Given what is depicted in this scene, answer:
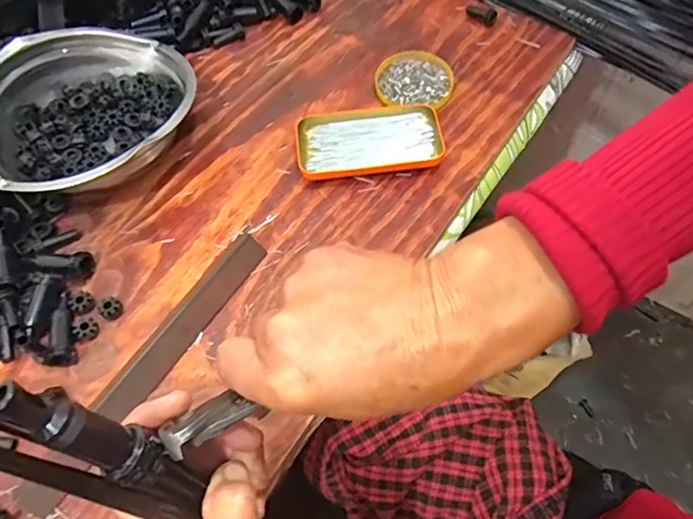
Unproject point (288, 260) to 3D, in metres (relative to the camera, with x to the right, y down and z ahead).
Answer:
(-0.053, 0.001, 0.495)

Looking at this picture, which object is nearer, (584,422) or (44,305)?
(44,305)

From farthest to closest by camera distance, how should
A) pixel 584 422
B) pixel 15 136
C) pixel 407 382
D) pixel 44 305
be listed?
pixel 584 422
pixel 15 136
pixel 44 305
pixel 407 382

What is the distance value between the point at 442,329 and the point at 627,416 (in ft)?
3.81

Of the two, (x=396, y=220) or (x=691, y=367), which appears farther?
(x=691, y=367)

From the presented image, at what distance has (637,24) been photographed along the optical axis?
65.6 centimetres

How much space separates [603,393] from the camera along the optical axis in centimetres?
119.5

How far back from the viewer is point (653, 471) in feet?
3.63

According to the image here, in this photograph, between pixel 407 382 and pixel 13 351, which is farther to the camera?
pixel 13 351

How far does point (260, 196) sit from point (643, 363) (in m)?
1.08

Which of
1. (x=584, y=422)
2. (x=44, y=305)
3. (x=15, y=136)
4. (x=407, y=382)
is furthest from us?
(x=584, y=422)

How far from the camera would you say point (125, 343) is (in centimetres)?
46.7

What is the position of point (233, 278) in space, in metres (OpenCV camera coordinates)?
(-0.099, 0.017, 0.480)

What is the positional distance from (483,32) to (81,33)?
0.45 meters

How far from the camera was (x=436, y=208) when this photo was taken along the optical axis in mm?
517

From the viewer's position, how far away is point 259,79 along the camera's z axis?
62.0 centimetres

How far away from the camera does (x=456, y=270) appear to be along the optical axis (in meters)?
0.22

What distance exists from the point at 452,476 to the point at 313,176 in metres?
0.32

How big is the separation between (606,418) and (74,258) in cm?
110.7

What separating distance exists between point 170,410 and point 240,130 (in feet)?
1.28

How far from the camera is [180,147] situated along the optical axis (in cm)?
57.8

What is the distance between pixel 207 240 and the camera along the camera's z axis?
0.51 meters

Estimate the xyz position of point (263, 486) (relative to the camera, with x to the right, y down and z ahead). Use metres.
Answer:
(-0.042, 0.116, 0.278)
